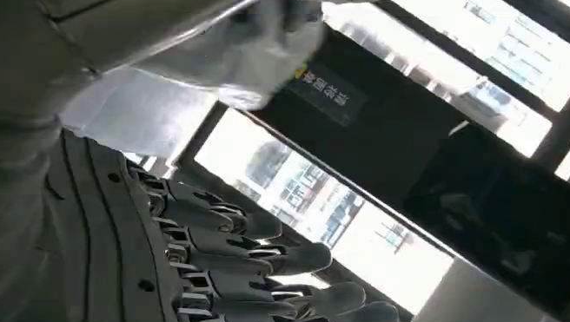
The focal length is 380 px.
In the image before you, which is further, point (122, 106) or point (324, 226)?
point (324, 226)

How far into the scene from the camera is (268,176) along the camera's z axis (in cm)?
296.0

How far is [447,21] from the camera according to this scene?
251.8 cm

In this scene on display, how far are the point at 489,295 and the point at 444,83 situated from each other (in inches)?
57.43

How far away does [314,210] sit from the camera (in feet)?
9.54

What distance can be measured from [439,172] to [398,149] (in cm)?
5.9

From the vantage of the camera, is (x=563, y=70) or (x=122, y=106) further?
(x=563, y=70)

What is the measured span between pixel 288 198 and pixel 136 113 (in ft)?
7.50

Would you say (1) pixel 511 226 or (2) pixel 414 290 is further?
(2) pixel 414 290

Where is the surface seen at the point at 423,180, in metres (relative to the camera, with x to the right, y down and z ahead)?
(0.176, 0.024, 0.465)

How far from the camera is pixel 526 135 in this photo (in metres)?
2.40

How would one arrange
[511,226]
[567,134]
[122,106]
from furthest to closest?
[567,134], [122,106], [511,226]

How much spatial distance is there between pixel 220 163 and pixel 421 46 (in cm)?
172.7

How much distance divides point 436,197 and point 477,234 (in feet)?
0.23

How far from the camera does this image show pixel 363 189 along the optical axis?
0.47 meters

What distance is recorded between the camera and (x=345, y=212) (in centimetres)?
287.9

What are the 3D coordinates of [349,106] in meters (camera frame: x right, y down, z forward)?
(0.084, -0.070, 0.481)

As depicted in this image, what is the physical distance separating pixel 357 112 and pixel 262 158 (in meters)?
2.50

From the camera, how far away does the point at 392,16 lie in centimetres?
260.0

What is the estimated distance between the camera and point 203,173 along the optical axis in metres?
3.03

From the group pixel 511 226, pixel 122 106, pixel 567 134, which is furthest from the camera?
pixel 567 134

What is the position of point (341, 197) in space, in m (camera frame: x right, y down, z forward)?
(0.444, 0.283, 2.885)

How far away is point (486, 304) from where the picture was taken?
2.36 metres
